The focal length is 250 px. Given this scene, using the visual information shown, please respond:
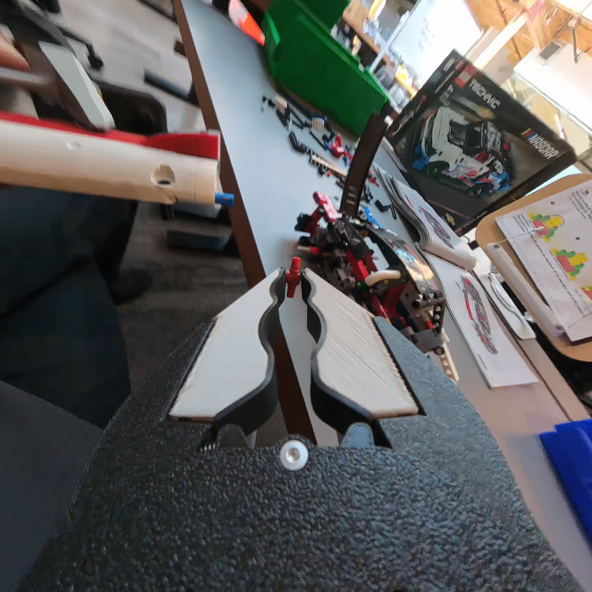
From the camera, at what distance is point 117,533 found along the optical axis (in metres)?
0.041

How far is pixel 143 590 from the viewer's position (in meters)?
0.036

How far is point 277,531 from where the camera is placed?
0.042 m

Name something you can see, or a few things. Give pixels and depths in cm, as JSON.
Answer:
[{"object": "small red pin", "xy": [292, 278], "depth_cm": 14.2}, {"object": "instruction booklet", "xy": [426, 224], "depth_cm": 47.5}, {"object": "grey table", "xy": [256, 160], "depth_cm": 30.9}, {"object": "green bin", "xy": [320, 64], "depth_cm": 49.7}]

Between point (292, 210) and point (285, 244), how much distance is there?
0.064 m

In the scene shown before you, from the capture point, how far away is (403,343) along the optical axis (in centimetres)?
8.6

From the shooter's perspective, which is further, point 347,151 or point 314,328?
point 347,151

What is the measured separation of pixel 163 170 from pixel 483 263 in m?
0.843

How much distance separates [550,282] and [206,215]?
115.5 cm

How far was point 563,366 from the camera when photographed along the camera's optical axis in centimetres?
135.3

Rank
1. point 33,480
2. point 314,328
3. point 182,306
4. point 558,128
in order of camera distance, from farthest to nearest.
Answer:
1. point 558,128
2. point 182,306
3. point 33,480
4. point 314,328

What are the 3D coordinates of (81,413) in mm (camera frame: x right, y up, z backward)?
(-237, -129, -274)

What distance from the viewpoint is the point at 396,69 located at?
2.949 meters

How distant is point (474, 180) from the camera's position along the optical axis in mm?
636

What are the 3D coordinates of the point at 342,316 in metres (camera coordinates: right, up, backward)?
(0.018, -0.008, -0.098)

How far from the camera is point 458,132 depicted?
67.3 cm

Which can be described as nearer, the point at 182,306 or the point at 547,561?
the point at 547,561

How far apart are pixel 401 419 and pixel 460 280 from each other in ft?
1.691
